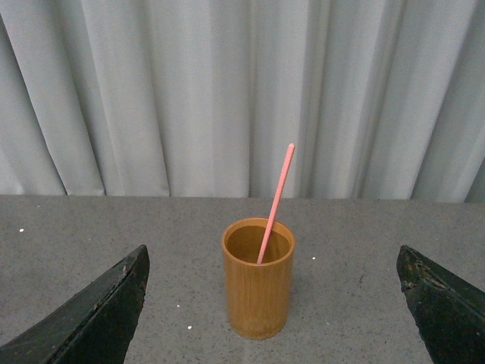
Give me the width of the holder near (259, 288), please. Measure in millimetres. 74
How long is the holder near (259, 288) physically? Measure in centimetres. 14.9
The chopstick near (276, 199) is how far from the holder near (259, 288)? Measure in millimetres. 103
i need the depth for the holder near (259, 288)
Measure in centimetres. 32.4
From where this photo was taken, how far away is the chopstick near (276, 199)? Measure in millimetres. 360
